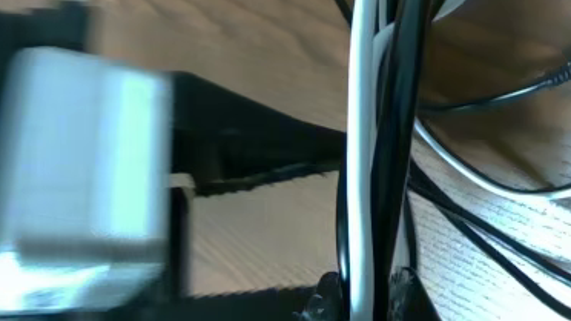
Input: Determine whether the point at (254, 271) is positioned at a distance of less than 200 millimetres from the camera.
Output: No.
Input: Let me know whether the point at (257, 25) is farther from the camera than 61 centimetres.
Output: No.
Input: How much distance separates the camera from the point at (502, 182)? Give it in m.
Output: 0.197 metres.
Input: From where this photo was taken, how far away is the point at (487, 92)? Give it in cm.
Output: 19.5 centimetres.
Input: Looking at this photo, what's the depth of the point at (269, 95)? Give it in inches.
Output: 12.3 inches.
